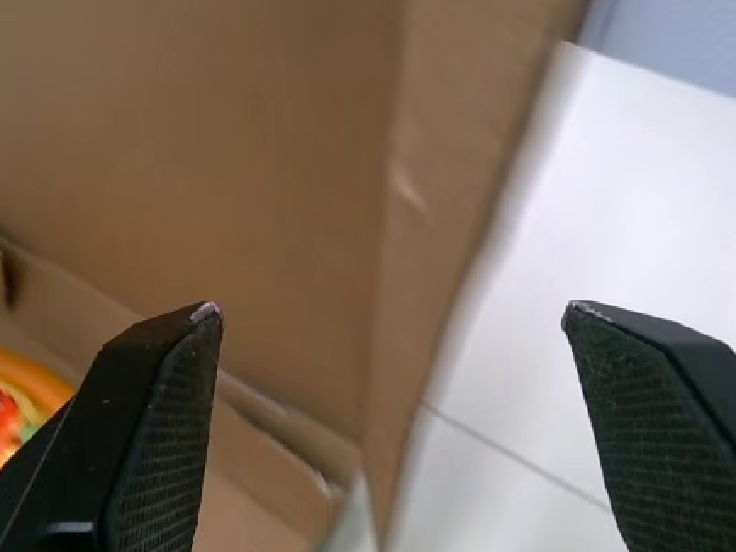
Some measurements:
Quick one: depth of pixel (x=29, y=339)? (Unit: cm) Looks like 28 cm.
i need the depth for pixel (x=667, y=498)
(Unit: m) 0.08 m or so.
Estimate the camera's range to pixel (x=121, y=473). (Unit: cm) Around 6 cm.
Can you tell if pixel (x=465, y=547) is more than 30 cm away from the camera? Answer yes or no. no
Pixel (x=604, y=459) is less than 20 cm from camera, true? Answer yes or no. yes
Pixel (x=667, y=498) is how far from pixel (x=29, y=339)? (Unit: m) Just about 0.27 m.
